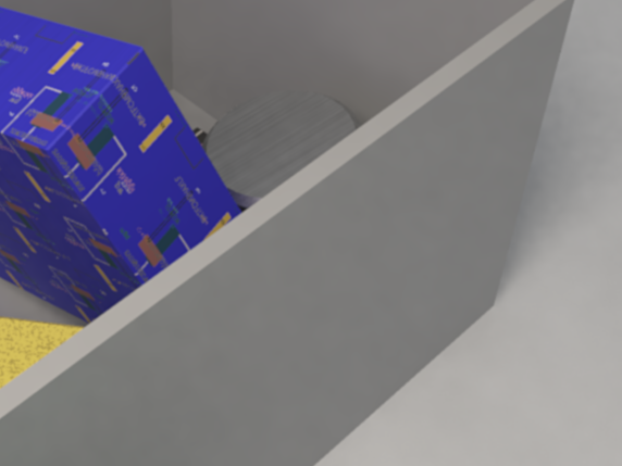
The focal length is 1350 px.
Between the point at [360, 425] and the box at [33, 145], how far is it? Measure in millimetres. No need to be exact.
263 millimetres
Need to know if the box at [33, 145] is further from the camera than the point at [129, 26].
nope
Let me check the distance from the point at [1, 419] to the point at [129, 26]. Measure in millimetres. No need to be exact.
399 millimetres
